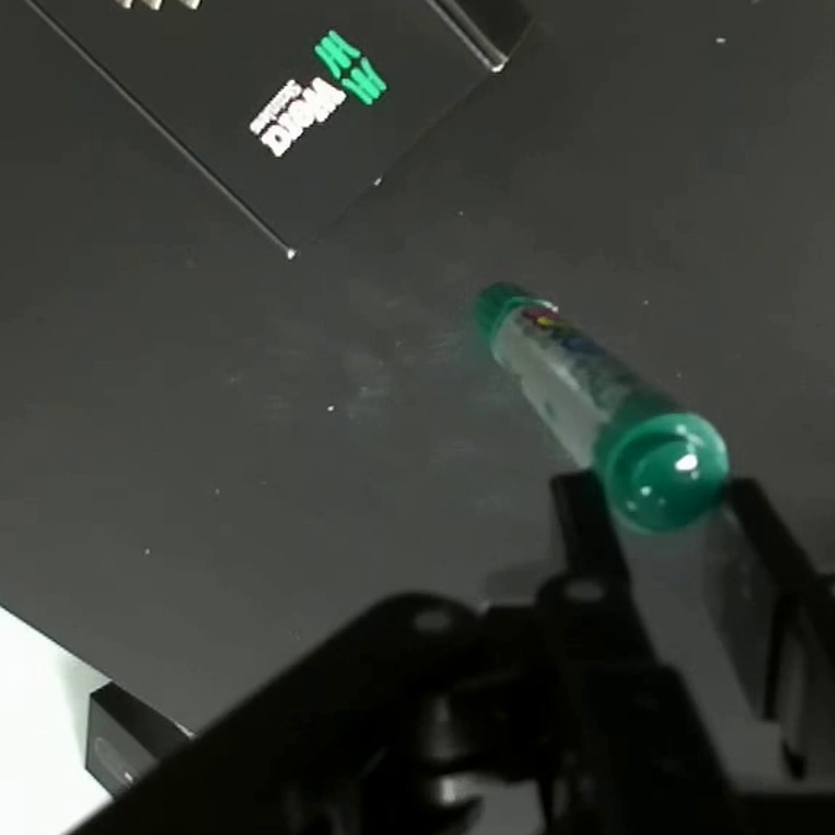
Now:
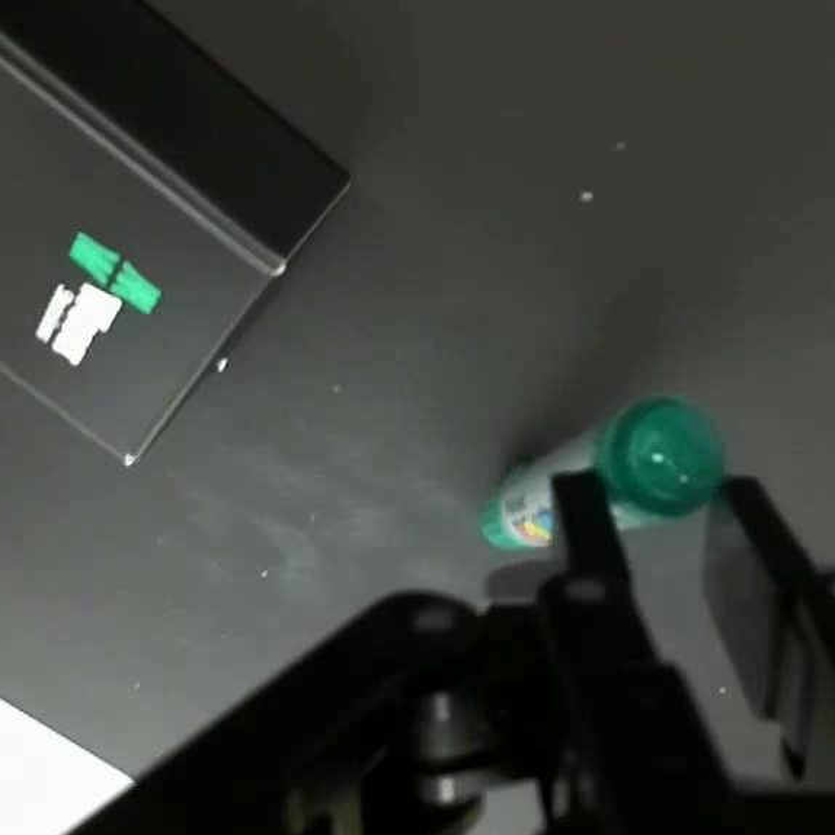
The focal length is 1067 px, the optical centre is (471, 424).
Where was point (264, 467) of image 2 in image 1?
[364, 295]
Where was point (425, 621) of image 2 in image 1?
on the gripper
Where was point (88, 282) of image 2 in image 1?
[320, 77]
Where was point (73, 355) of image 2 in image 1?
[279, 147]
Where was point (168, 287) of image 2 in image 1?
[393, 81]
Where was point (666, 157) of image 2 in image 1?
[788, 13]
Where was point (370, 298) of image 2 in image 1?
[514, 129]
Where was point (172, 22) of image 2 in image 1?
out of view
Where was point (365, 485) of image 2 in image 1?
[458, 309]
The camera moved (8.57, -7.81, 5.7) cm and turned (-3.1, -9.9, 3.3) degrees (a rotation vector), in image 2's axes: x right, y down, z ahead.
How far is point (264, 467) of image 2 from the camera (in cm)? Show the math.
Match in image 1: (364, 295)
Lens distortion: small
Without the rotation = (364, 295) rotated by (3.1, 9.9, -3.3) degrees = (540, 237)
Disparity in x = 540 - 264 = 276 px
Pixels from centre = 540 - 471 = 69 px
Depth = (focal length * move right - pixels from centre * move ahead) / disparity = (1067 * 8.57 - 69 * 5.7) / 276 = (9144.19 - 393.3) / 276 = 8750.89 / 276 = 31.7 cm
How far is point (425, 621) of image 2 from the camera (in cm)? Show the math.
Match in image 1: it moves with the camera, so can't triangulate
Estimated depth: about 11.9 cm
